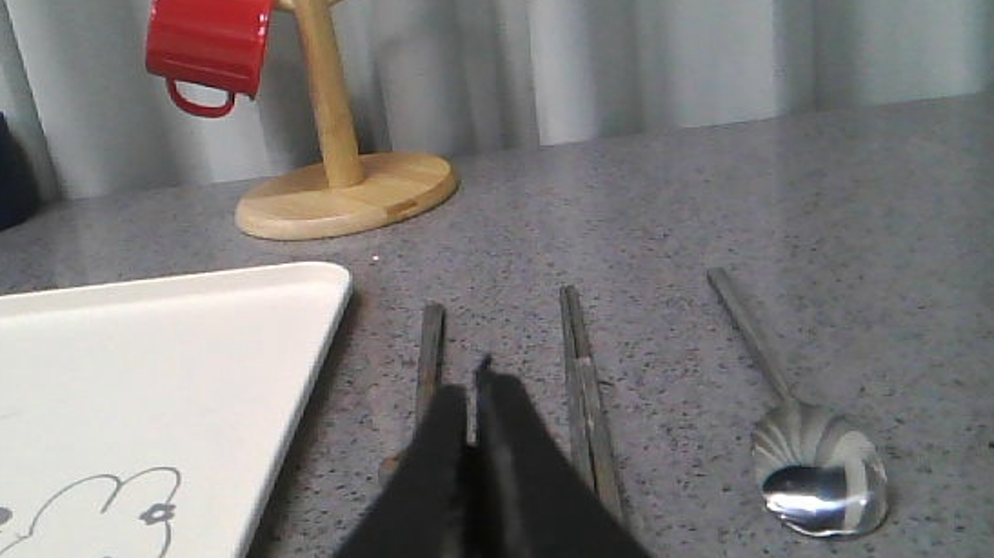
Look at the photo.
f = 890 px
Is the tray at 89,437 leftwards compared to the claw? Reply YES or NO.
YES
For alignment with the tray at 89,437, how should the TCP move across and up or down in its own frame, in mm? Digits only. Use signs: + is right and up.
(-151, -141)
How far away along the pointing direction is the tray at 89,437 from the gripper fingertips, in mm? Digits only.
202
